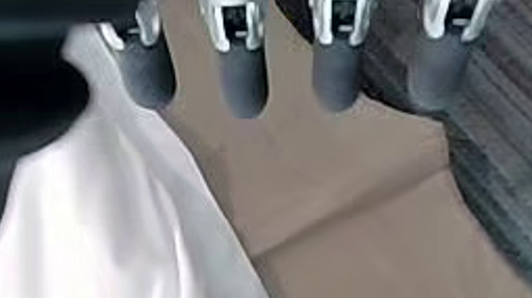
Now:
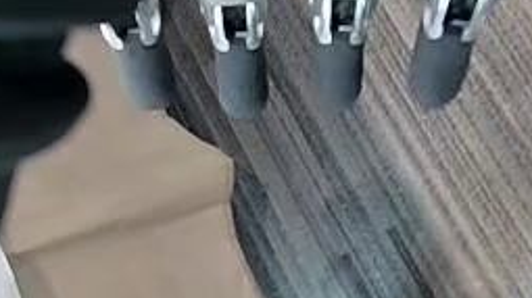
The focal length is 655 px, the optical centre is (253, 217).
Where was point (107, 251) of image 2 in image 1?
[330, 234]
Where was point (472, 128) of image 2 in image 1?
out of view
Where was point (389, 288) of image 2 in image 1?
out of view
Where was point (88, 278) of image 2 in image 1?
[318, 263]
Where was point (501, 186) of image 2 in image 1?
out of view
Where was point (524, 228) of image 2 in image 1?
out of view
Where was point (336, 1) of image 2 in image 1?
on the gripper
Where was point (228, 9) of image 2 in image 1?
on the gripper
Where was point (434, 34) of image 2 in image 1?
on the gripper
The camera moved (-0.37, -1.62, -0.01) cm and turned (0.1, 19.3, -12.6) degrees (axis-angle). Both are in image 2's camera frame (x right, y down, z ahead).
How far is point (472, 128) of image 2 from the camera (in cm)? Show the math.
In image 1: out of view, so can't triangulate
Depth ~ 64.6 cm
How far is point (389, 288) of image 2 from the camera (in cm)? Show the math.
In image 1: out of view, so can't triangulate
Depth ~ 69.9 cm
